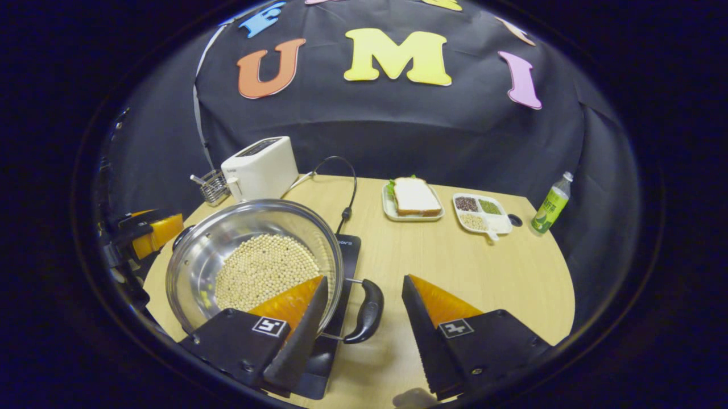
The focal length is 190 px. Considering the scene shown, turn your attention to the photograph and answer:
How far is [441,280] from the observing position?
29.0cm

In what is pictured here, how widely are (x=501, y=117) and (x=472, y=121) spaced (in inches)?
5.12

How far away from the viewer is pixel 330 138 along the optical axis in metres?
0.596

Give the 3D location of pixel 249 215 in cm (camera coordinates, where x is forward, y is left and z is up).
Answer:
(25.7, 19.0, -1.3)

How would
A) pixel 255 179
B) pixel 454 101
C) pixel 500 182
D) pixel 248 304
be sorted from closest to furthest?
1. pixel 248 304
2. pixel 255 179
3. pixel 454 101
4. pixel 500 182

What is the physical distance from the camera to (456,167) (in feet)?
1.982

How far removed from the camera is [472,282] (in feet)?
0.910

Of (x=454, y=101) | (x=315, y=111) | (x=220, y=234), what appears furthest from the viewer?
(x=315, y=111)

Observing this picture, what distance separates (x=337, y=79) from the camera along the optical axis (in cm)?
45.8

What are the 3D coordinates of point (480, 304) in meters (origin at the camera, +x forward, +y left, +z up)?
(0.236, -0.205, -0.195)

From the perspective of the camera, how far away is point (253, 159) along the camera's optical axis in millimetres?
341

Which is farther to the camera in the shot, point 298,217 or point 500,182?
point 500,182

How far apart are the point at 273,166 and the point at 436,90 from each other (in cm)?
56.1

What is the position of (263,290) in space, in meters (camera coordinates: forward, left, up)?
(0.197, 0.140, -0.127)

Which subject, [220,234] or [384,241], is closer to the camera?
[220,234]

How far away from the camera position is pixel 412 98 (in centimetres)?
47.5

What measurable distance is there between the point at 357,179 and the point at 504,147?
0.576m

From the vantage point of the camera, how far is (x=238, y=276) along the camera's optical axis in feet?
0.685

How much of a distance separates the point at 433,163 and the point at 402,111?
23.7cm

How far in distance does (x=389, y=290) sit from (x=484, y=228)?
11.01 inches

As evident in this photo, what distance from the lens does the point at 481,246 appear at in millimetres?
344

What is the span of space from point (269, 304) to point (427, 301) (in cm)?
10.4

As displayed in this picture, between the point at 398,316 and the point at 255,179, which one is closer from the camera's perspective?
the point at 398,316
